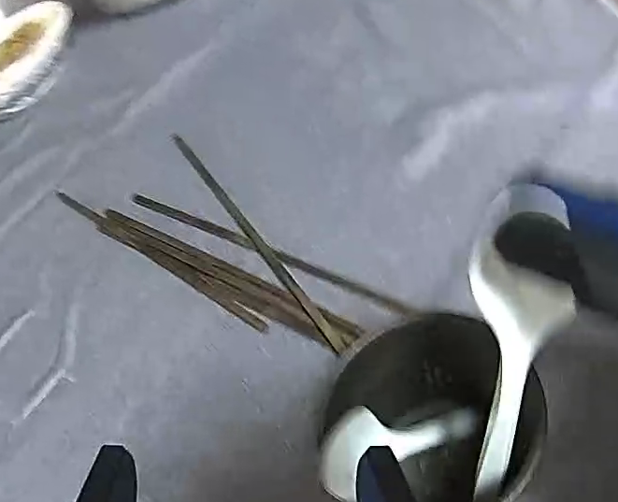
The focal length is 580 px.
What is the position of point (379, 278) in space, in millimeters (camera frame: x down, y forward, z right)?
(16, 337, 41)

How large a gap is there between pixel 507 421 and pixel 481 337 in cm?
3.8

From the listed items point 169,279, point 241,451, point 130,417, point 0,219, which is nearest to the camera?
point 241,451

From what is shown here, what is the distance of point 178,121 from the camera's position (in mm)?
469

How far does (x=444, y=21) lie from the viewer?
1.466ft

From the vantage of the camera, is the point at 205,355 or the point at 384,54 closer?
the point at 205,355

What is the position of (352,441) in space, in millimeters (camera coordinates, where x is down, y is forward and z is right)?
(65, 188, 16)

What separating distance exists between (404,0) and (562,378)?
0.35m

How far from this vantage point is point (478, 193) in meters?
0.35

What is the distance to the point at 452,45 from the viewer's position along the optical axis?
42.8cm

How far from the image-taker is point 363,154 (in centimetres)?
39.1

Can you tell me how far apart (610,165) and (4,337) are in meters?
0.45

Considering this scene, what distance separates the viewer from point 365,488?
0.377 ft

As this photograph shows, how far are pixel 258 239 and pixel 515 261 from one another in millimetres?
258

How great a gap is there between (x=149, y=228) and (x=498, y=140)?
25.4cm

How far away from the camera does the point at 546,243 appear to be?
0.12 m

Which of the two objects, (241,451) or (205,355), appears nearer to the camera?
(241,451)

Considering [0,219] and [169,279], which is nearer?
[169,279]

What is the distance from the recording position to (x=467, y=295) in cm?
31.6

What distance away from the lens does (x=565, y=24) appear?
41.1cm

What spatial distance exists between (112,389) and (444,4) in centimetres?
40.8

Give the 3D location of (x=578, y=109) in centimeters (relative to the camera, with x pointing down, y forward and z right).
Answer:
(-10.2, 36.3, 18.9)

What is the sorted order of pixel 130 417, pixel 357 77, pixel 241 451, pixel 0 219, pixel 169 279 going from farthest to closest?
pixel 0 219 > pixel 357 77 > pixel 169 279 > pixel 130 417 > pixel 241 451
